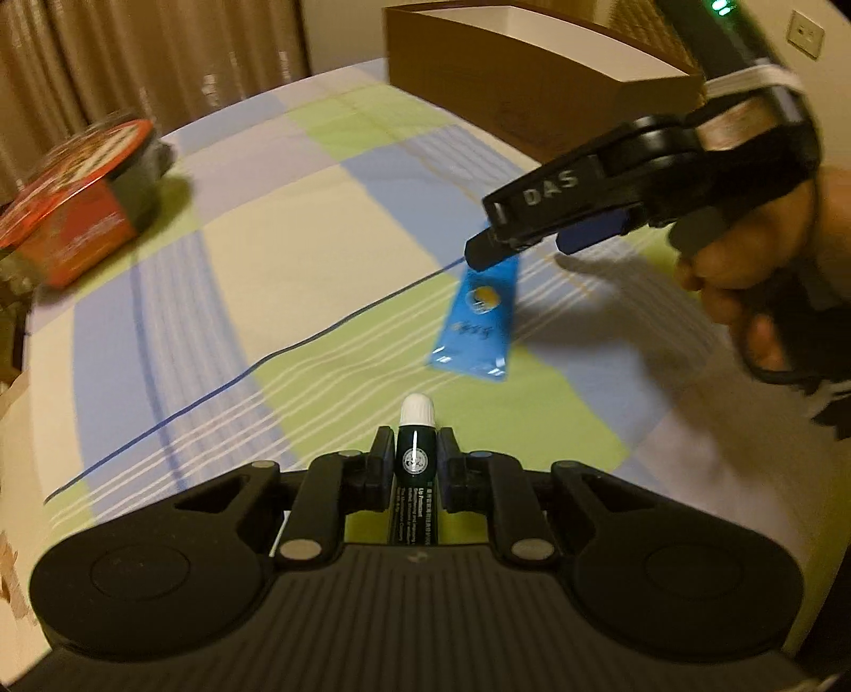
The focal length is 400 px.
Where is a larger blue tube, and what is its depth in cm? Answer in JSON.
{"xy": [479, 325], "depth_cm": 23.4}
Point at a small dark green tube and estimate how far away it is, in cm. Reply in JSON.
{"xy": [416, 469], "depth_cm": 13.1}
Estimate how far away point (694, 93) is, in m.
0.308
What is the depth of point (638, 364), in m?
0.224
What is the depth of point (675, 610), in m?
0.038
